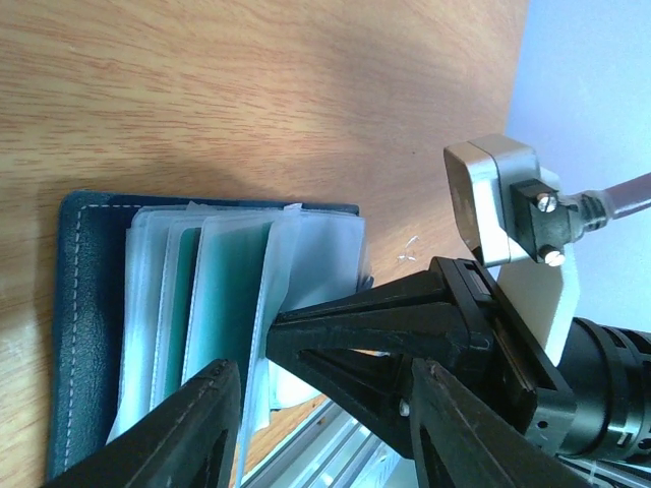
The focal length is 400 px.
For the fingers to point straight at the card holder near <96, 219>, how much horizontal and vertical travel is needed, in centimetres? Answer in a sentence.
Getting the TCP in line with the card holder near <96, 219> takes 6.0 centimeters to the left and 3.2 centimeters up.
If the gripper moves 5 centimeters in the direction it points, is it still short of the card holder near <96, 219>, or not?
No.
